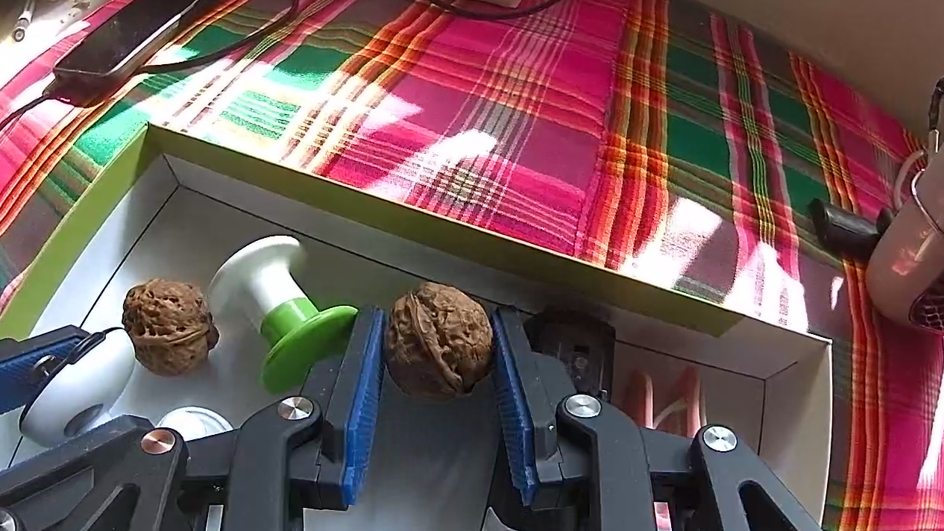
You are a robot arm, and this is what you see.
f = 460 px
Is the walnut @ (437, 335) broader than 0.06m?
Nope.
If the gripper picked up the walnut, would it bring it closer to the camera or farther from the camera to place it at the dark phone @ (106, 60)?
Farther.
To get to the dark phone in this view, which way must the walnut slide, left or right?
Left.
